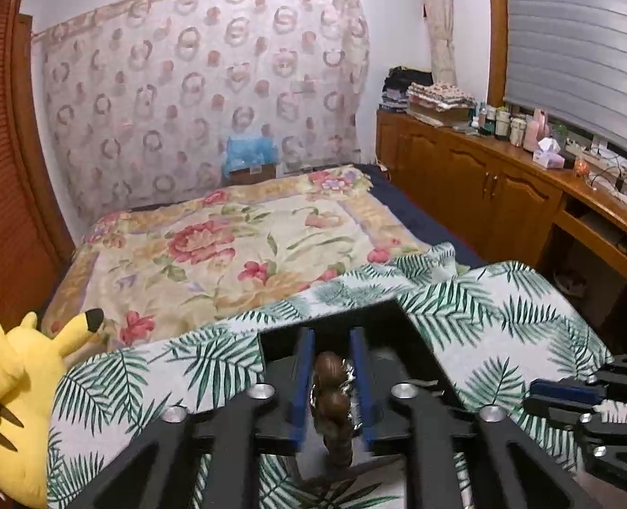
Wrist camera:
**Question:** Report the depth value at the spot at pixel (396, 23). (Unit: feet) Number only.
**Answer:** 5

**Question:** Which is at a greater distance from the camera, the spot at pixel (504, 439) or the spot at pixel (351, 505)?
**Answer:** spot at pixel (351, 505)

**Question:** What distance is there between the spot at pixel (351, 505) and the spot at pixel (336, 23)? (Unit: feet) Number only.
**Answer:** 7

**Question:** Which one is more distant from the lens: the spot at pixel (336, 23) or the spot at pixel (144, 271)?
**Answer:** spot at pixel (336, 23)

